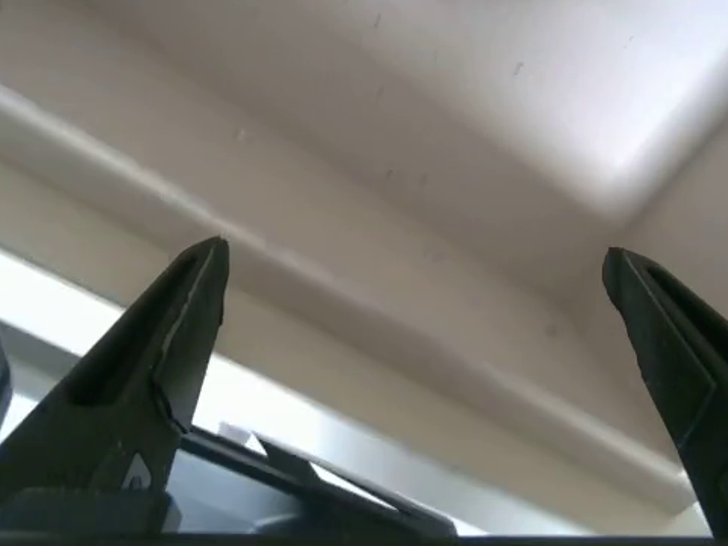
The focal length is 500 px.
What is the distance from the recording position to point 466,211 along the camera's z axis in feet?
0.942

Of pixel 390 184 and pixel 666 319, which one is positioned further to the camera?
pixel 390 184

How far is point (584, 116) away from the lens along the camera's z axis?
0.264 meters

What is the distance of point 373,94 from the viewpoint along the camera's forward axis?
262mm

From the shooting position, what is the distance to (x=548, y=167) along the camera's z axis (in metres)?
0.276

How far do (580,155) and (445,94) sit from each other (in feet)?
0.275

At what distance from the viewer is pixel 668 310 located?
0.109 meters

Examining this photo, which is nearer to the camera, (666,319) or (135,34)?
(666,319)

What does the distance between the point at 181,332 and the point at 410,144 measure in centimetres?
20.1

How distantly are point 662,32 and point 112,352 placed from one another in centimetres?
28.4

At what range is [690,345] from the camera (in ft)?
0.323

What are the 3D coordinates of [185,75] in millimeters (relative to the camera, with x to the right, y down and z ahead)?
(-91, -101, 257)

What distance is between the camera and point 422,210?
0.286 m

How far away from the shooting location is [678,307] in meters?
0.111

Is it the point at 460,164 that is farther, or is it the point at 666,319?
the point at 460,164

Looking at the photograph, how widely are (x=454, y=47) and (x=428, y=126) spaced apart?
0.041 metres

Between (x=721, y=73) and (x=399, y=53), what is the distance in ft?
0.548

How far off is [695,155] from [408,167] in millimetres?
156

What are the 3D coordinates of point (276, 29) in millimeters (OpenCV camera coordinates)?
(-44, -122, 250)

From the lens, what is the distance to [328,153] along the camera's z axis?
0.275 meters

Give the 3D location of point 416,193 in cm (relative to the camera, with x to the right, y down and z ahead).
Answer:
(3.0, -4.5, 28.3)
